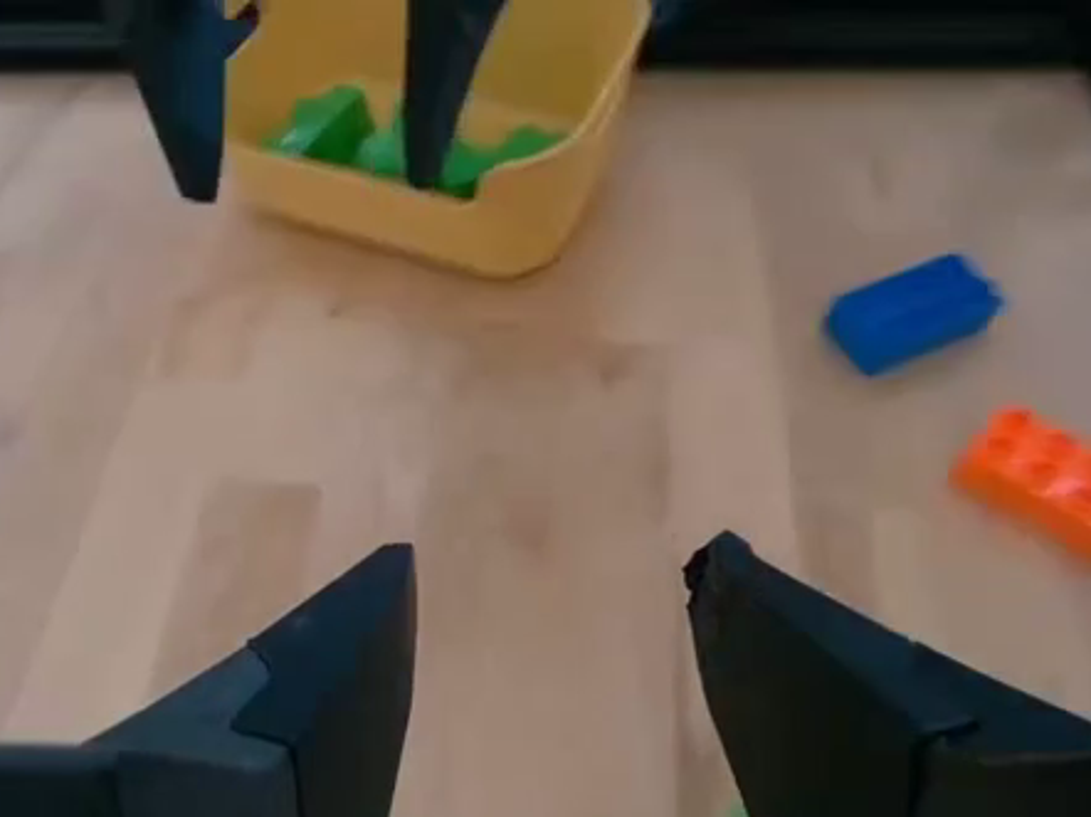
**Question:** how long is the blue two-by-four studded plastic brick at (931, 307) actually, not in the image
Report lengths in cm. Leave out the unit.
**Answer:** 6.7

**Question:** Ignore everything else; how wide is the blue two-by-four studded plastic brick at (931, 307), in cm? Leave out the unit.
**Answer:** 3.5

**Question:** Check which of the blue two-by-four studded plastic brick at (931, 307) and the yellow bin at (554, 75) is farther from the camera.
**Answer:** yellow bin

